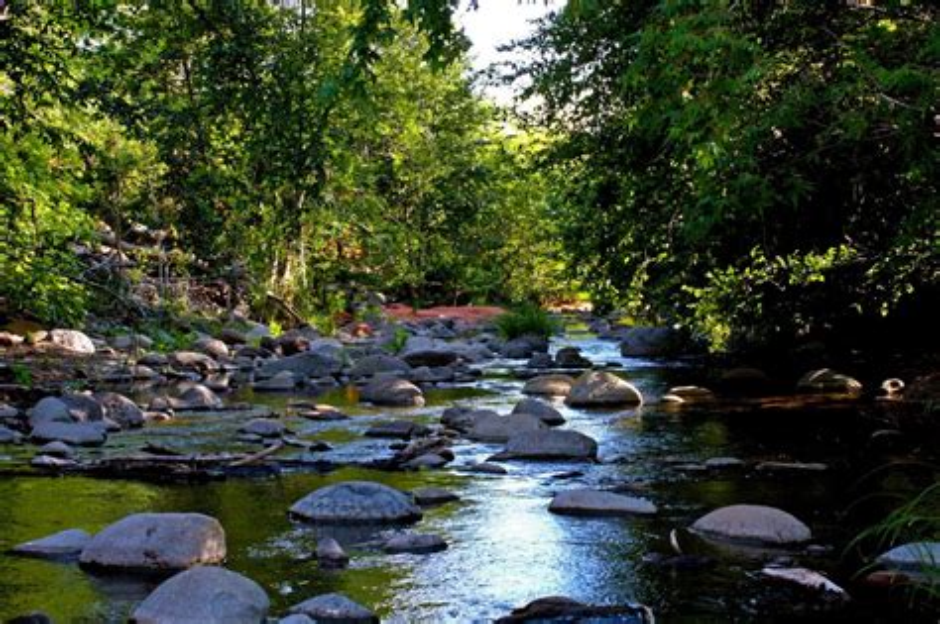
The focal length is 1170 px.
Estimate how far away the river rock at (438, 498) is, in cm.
737.5
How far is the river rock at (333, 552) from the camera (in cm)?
581.2
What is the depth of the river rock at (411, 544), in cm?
610.2
